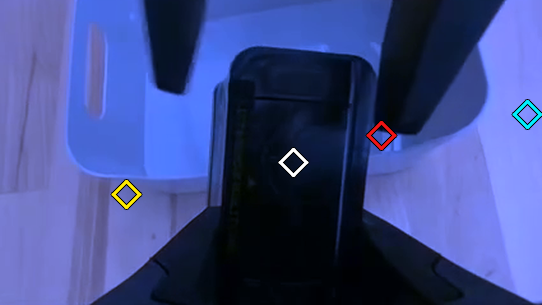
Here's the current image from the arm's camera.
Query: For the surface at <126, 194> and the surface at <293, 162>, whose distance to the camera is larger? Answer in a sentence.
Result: The surface at <126, 194> lies farther out.
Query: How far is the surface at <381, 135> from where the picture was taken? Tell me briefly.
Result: Around 10.1 inches.
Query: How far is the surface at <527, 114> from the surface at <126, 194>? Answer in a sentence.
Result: I'd say 9.9 inches.
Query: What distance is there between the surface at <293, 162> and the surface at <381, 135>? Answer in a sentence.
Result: I get 7.3 inches.
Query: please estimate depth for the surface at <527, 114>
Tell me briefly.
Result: Somewhere near 9.8 inches.
